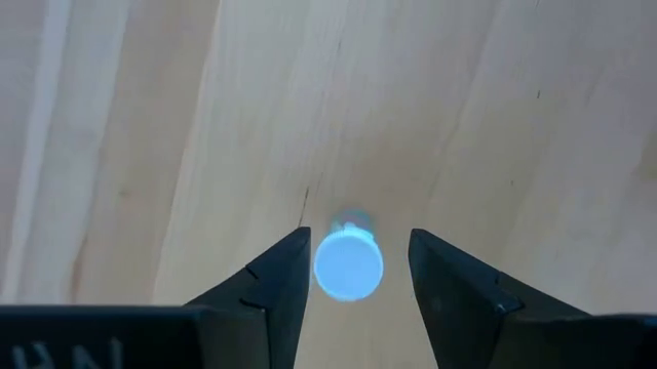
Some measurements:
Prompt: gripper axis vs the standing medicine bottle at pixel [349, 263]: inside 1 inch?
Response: yes

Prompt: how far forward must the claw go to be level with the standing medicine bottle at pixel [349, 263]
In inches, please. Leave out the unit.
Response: 0.3

